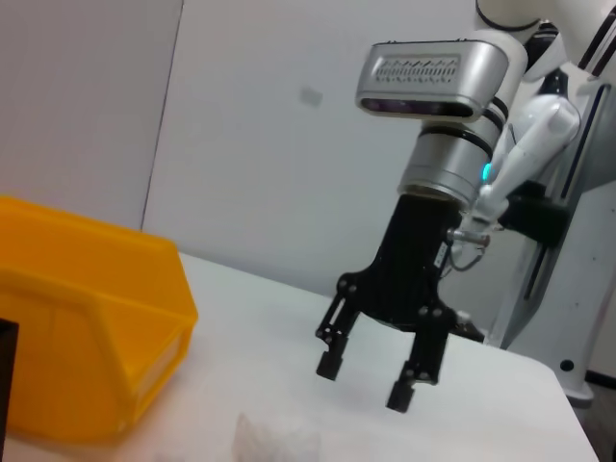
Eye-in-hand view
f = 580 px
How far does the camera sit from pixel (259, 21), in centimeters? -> 79.0 cm
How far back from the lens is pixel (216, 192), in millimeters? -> 846 mm
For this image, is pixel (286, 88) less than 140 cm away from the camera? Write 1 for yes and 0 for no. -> 1
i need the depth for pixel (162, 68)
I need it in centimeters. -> 79.7 cm
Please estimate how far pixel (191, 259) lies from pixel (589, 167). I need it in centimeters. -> 153.4 cm
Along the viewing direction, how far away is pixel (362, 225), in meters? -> 0.843 m
